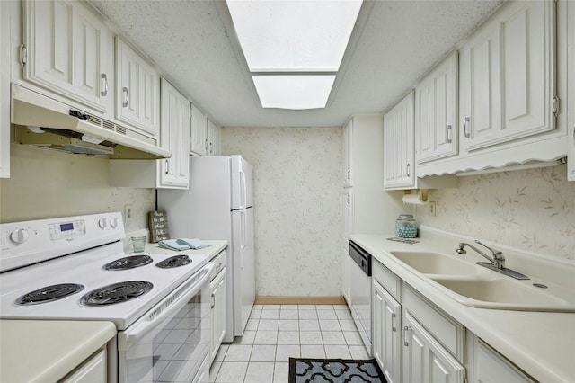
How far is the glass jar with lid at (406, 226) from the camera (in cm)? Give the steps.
Endpoints: (406, 214), (406, 238)
True size ≈ 23.9 cm
Size in the image = 238 - 214 = 24 px
Focal length ≈ 250 px
Distance from the camera = focal length · true size / size in the image = 250 · 23.9 / 24 = 249.0 cm
